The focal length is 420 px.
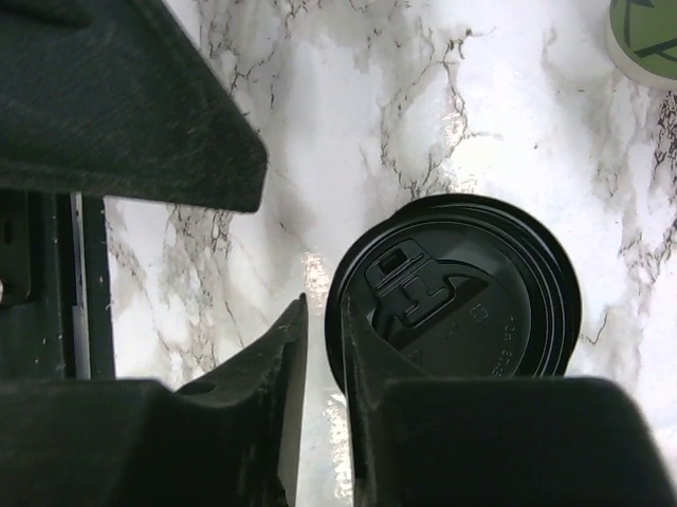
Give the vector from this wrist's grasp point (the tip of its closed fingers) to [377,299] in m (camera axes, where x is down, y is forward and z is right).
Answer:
(-0.002, 0.018, 0.020)

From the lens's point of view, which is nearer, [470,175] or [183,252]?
[470,175]

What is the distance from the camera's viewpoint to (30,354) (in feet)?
0.833

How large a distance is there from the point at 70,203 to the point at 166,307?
98mm

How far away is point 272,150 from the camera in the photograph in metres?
0.225

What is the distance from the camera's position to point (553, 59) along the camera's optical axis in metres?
0.195

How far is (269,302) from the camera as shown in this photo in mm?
219

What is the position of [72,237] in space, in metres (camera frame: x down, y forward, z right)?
(-0.012, 0.256, -0.167)

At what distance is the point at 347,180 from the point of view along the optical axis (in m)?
0.214

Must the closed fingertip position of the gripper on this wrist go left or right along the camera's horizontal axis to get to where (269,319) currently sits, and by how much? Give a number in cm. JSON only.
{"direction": "left", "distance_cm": 3.2}

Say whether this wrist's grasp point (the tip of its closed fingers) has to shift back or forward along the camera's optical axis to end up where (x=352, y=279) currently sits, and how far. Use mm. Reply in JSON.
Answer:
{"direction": "forward", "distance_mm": 19}

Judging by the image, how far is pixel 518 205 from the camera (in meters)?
0.193

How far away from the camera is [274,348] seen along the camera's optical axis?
0.329 ft

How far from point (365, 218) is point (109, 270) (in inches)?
6.17

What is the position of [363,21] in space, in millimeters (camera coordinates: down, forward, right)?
(-124, 219, 12)

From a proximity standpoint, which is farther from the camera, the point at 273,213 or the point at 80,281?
the point at 80,281

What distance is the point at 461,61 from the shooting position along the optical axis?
0.672ft

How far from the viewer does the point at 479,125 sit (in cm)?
20.1

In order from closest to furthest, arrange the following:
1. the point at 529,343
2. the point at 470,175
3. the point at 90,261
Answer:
the point at 529,343 → the point at 470,175 → the point at 90,261

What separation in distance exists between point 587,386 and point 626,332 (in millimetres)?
180

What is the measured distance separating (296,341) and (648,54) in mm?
178

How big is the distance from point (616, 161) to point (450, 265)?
3.77 inches

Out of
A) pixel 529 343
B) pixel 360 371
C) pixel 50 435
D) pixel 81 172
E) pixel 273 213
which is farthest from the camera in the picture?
pixel 273 213

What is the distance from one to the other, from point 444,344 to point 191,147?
0.127 metres

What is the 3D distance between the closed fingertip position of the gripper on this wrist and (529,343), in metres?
0.080

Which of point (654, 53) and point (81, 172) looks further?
point (654, 53)

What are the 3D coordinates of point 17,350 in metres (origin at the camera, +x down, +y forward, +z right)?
(0.059, 0.256, -0.202)
